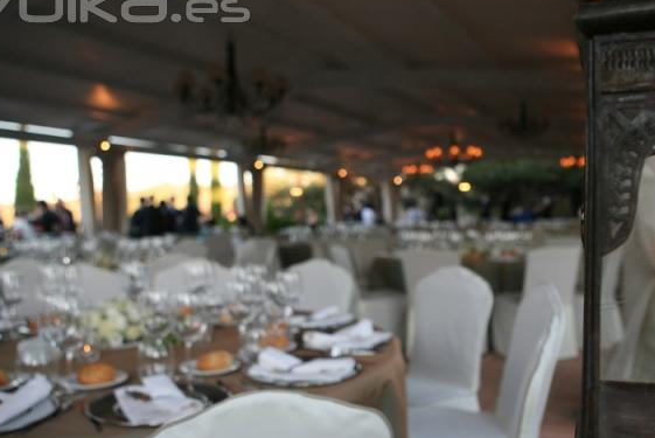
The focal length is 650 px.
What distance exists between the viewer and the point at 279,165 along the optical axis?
25.1m

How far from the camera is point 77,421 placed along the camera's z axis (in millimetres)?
1688

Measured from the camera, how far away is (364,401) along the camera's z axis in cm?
200

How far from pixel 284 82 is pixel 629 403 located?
7.69 metres

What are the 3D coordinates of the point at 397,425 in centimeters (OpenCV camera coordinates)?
(24, 71, 220)

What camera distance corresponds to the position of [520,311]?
2409mm

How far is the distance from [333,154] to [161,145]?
815 cm

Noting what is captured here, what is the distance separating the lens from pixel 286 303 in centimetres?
262

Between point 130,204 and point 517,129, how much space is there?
11624 millimetres

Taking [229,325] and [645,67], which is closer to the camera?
[645,67]

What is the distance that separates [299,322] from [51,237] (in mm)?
9030

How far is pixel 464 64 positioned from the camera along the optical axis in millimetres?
12719

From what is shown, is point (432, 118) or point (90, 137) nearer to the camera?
point (90, 137)

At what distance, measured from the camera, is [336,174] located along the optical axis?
2751 centimetres

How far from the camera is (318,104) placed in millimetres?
17200

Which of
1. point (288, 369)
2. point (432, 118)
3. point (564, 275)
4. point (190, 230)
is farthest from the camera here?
point (432, 118)

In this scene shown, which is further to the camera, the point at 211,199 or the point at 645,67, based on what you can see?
the point at 211,199

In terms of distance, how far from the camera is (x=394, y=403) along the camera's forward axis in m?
2.17

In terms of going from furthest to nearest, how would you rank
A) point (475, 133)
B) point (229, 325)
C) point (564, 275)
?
point (475, 133) → point (564, 275) → point (229, 325)

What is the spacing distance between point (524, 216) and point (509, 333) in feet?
46.2

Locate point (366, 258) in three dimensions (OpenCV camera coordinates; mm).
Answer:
(415, 424, 6870)

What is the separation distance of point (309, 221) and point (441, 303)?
58.2 ft

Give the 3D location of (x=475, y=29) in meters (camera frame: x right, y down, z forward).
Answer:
(2.32, -2.95, 10.03)
